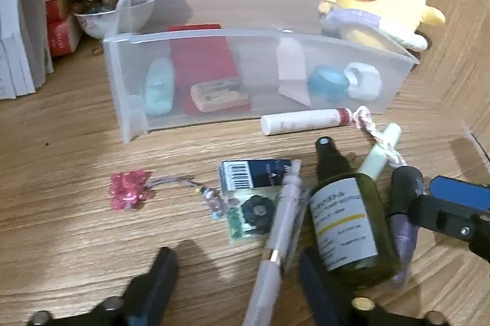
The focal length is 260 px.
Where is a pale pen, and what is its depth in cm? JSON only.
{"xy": [269, 274], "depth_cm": 10.8}
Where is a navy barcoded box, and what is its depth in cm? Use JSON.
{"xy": [256, 174], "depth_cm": 15.9}
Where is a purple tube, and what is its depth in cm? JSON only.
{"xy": [403, 218], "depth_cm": 13.2}
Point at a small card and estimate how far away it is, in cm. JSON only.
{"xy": [252, 218], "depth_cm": 13.5}
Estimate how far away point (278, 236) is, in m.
0.117
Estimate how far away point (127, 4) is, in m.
0.172
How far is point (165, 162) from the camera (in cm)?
16.5
